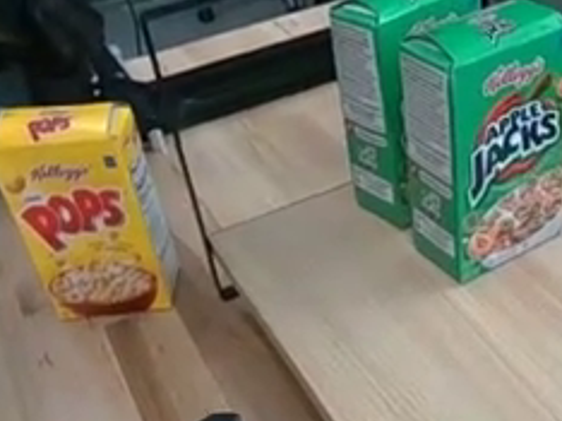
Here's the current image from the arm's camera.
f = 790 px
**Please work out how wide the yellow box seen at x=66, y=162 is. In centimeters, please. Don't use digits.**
eight centimetres

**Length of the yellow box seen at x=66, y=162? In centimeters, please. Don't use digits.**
thirteen centimetres

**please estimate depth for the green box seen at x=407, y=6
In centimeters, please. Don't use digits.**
thirty-nine centimetres

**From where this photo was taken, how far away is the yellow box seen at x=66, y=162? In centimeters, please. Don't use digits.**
forty-three centimetres

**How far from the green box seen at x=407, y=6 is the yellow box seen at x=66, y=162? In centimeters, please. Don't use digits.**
twenty centimetres

